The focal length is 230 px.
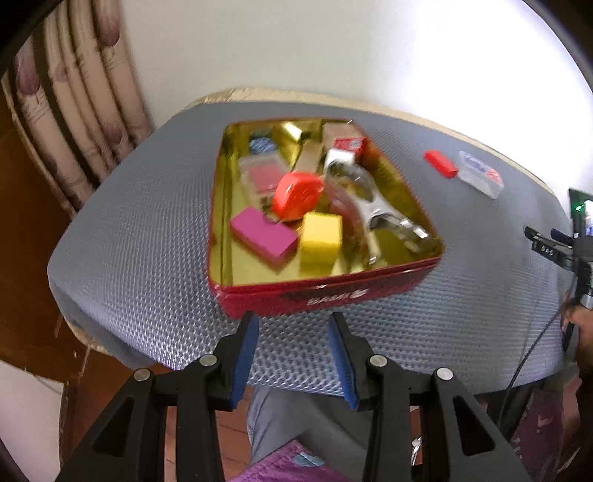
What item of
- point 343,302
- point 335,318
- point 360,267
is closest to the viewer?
point 335,318

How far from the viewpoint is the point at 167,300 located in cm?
17.8

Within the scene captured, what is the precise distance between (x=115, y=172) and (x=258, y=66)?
0.423m

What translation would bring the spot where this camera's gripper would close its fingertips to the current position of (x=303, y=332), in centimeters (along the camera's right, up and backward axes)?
(1.0, -2.6, -3.7)

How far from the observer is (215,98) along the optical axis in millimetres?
466

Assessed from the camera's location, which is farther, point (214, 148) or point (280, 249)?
point (214, 148)

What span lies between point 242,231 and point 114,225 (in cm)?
19.3

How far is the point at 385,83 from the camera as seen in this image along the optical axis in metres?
0.406

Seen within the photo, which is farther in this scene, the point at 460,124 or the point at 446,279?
the point at 460,124

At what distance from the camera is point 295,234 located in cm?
19.4

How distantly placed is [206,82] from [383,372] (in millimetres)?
716

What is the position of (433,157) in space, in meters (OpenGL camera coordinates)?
(0.237, 0.159, -0.301)

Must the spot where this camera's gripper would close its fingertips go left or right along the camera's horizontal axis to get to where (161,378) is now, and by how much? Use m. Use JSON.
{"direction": "left", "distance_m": 0.049}

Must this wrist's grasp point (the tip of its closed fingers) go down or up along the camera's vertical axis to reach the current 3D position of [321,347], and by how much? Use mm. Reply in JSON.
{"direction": "down", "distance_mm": 37}

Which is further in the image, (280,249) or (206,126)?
(206,126)

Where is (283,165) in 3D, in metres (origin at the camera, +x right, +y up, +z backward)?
(-0.008, 0.100, -0.247)

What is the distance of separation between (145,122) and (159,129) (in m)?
0.317

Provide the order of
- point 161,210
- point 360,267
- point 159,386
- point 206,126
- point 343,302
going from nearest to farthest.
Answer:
1. point 159,386
2. point 343,302
3. point 360,267
4. point 161,210
5. point 206,126

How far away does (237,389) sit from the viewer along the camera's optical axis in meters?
0.069

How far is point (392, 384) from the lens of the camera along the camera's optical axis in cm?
6.1

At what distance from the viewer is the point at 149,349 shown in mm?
155

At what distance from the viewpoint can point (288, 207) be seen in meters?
0.198

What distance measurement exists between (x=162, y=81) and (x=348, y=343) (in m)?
0.797

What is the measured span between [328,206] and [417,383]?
0.604 ft

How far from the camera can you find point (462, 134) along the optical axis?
44.0 cm

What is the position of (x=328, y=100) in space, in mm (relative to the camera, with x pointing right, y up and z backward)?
(90, 361, -445)

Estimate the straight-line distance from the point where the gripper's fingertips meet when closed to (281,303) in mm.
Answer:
23
